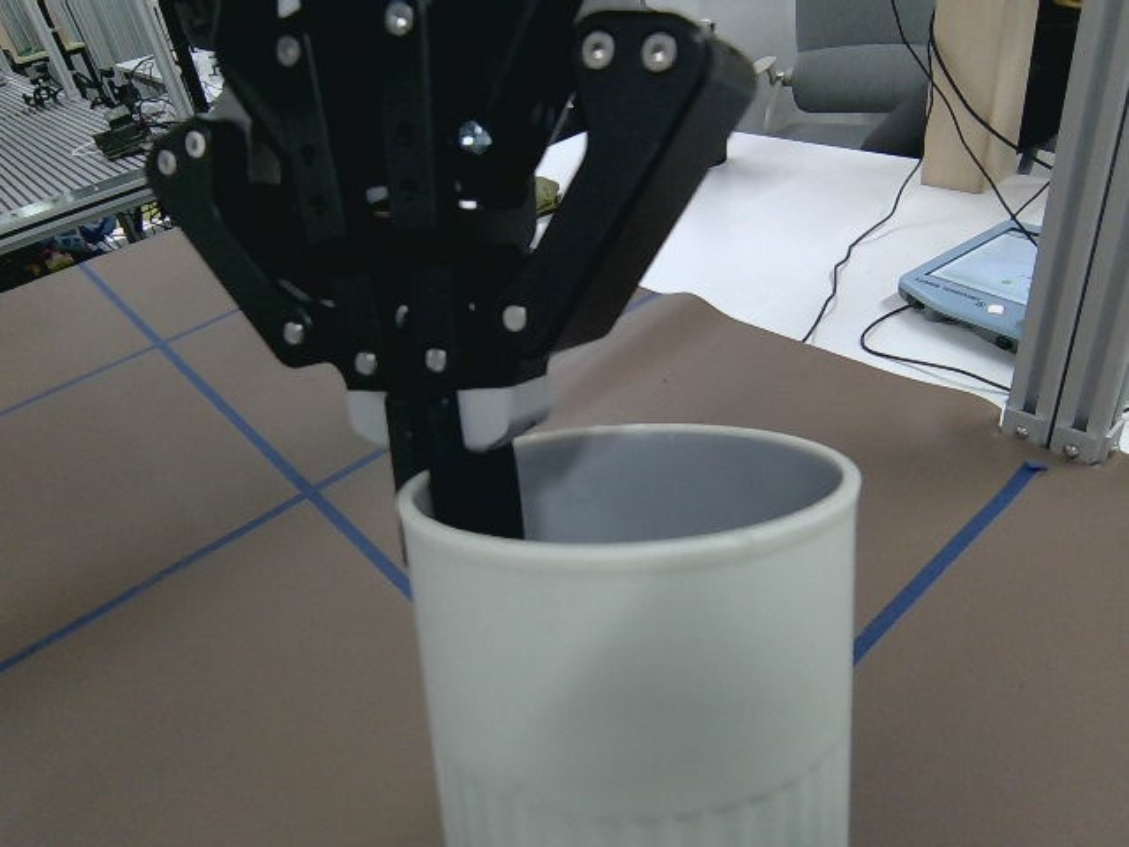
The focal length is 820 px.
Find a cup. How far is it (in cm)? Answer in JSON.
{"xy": [637, 666], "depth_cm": 13.3}
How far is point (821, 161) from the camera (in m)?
1.352
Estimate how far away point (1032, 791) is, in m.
0.378
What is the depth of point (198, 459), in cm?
72.3
